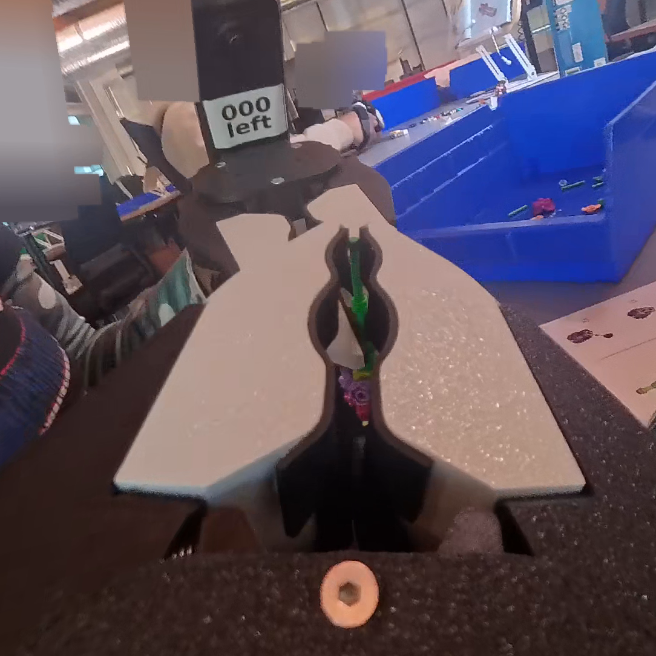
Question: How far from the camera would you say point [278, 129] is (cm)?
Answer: 24.5 centimeters

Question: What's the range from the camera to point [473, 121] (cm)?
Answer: 50.8 centimeters

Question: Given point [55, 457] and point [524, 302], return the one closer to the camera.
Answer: point [55, 457]

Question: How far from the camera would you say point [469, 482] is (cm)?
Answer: 6.8 centimeters

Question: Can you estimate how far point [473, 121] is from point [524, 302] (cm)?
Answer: 28.5 centimeters

